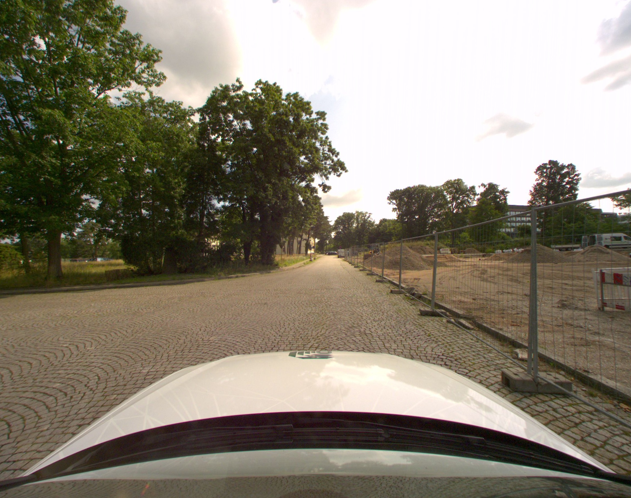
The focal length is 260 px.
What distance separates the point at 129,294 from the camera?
1154 cm

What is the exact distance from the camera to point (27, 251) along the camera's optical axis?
30953 mm

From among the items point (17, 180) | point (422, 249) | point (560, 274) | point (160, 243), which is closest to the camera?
point (17, 180)

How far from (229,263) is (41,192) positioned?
13.2 m

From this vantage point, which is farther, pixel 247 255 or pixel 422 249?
pixel 422 249

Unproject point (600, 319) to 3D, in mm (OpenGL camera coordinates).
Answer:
(6445, -1580, -6243)

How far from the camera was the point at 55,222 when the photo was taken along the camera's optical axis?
1309 cm

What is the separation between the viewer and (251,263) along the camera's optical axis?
88.4 ft

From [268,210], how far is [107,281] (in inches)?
503

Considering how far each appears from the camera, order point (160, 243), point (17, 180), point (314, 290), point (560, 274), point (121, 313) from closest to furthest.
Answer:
point (121, 313)
point (314, 290)
point (17, 180)
point (560, 274)
point (160, 243)

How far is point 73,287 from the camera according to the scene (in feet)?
49.7

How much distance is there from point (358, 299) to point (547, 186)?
3282 inches

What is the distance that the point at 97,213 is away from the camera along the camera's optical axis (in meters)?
16.4

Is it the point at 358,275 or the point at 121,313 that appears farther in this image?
the point at 358,275

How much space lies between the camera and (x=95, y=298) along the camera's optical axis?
10815 millimetres

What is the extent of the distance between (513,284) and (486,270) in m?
8.87

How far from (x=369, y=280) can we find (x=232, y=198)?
1649 cm

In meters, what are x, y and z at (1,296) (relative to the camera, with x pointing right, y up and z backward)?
(-16.23, -2.40, -13.08)

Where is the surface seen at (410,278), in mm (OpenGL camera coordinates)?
(6082, -1879, -17367)

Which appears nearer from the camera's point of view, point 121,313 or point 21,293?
point 121,313

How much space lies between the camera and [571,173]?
66.9 metres

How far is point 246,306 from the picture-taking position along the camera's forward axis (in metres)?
7.88

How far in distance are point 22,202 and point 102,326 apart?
14423 mm
